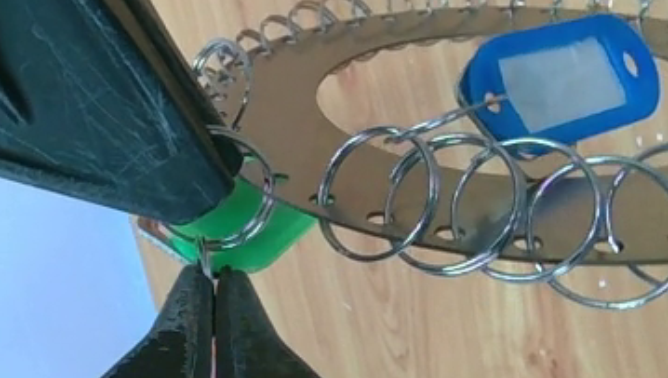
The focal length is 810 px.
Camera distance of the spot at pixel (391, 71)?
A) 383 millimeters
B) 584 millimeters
A
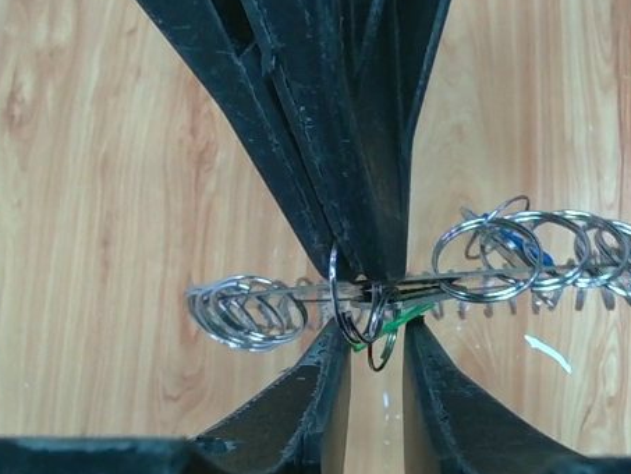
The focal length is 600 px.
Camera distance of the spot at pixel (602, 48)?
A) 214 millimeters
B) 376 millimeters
B
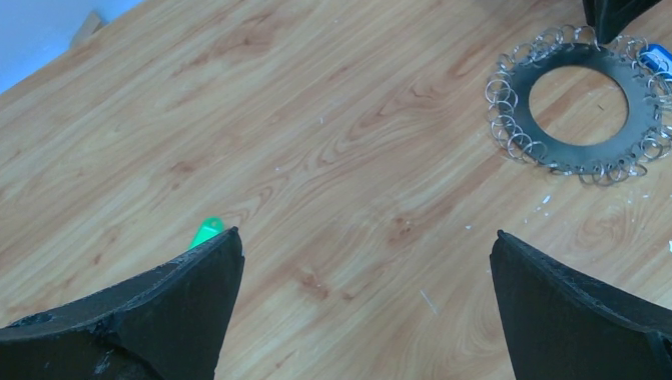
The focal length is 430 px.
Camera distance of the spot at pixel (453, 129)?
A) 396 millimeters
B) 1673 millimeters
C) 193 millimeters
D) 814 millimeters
A
